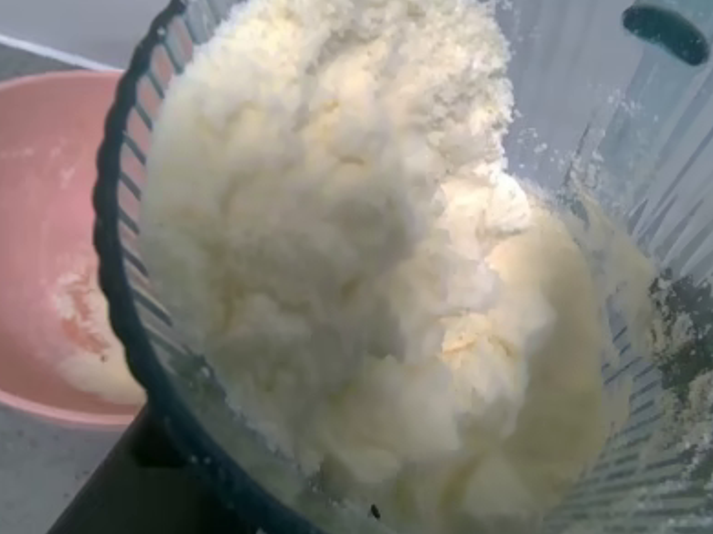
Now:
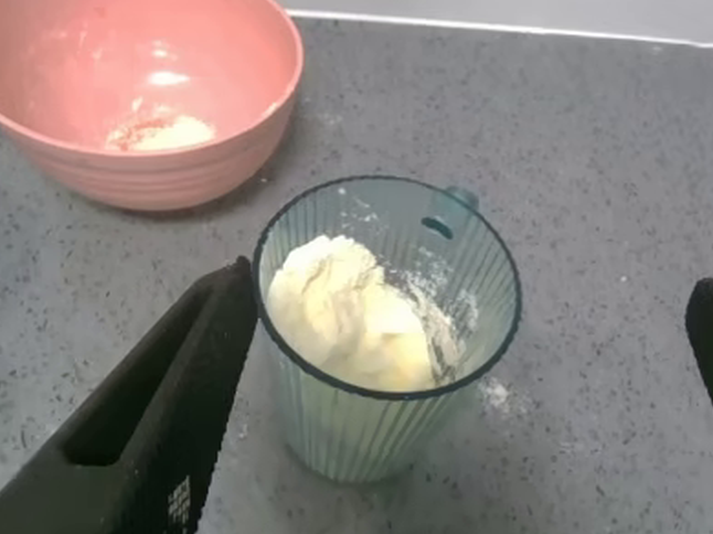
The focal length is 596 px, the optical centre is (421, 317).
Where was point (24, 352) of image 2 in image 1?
out of view
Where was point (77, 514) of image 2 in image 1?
on the gripper
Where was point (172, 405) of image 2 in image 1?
on the gripper
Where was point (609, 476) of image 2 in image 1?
out of view
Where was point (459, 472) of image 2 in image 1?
out of view
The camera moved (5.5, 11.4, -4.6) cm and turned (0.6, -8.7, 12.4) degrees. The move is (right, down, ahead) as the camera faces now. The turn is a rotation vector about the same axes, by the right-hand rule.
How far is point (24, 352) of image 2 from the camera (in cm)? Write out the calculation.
In image 1: out of view, so can't triangulate
Estimated depth: about 26.0 cm
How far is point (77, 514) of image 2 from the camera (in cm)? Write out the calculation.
In image 1: it moves with the camera, so can't triangulate
Estimated depth: about 6.7 cm
